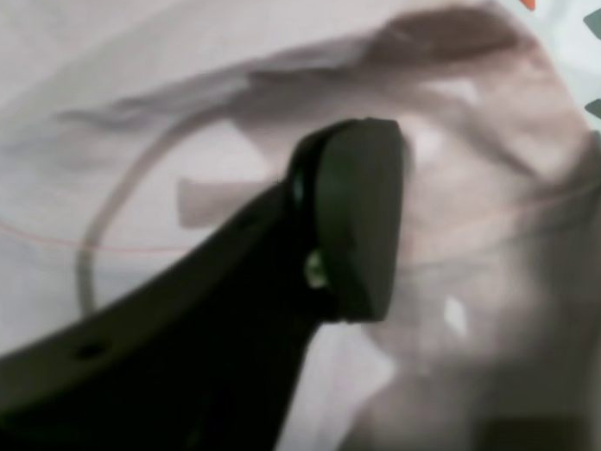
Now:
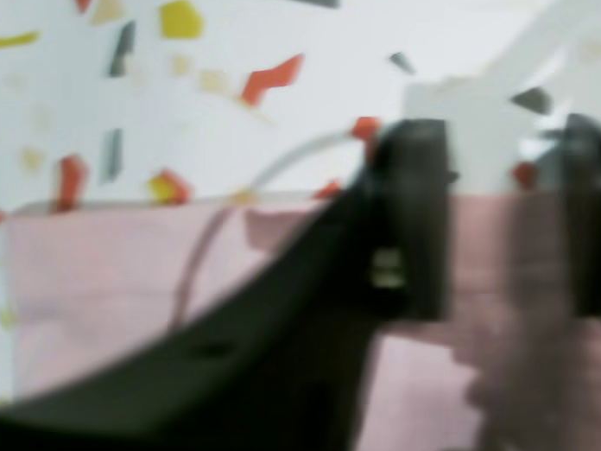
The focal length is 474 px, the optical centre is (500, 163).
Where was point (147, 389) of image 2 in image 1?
on the gripper
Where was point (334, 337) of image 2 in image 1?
on the gripper
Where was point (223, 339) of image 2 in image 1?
on the gripper
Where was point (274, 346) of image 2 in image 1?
on the gripper
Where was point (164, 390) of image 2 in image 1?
on the gripper
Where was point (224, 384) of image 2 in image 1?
on the gripper
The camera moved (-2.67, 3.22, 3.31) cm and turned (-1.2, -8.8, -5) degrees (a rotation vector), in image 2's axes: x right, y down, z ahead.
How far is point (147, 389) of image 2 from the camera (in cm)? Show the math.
Same point in image 1: it moves with the camera, so can't triangulate
Depth by eye ≈ 4.8 cm
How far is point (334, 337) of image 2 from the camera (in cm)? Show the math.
Same point in image 1: it moves with the camera, so can't triangulate
Depth by eye ≈ 7.5 cm
